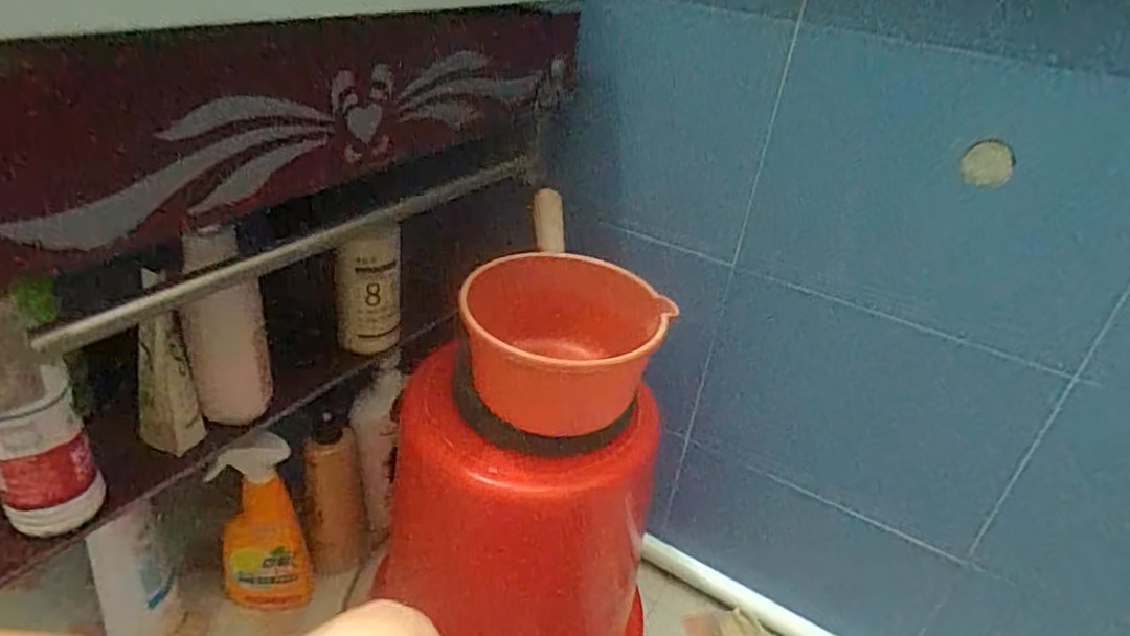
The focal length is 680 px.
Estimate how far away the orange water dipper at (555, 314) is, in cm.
64.5
